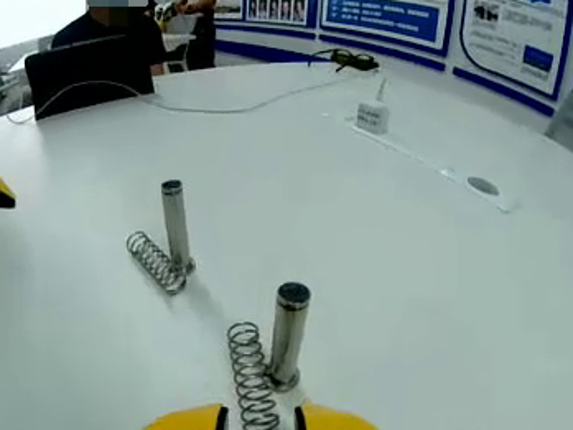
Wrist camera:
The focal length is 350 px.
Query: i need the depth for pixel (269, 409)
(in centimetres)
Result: 13.0 centimetres
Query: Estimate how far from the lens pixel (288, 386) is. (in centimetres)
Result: 14.1 centimetres
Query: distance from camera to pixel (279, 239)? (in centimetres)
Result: 23.6 centimetres
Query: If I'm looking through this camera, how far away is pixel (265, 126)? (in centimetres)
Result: 43.2 centimetres
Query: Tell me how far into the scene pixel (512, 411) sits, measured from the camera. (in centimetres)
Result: 13.1 centimetres
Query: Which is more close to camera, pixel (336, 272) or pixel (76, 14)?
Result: Pixel (336, 272)
